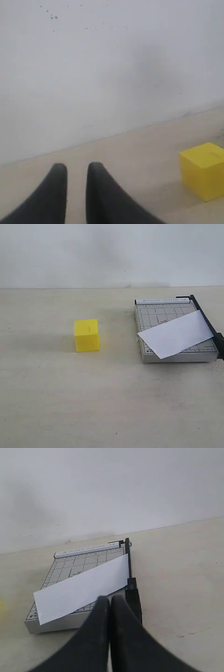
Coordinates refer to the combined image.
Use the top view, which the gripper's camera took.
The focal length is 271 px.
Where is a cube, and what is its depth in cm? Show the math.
Pixel: (209, 170)
Opposite edges: (201, 144), (219, 197)
Apparent size = sqrt((219 - 201)^2 + (197 - 144)^2) = 56 px
Physical size ≈ 8.7 cm
Depth = focal length * physical size / apparent size = 271 * 8.7 / 56 = 42.1 cm
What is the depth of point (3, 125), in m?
0.653
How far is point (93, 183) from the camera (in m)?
0.096
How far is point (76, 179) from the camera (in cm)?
55.2
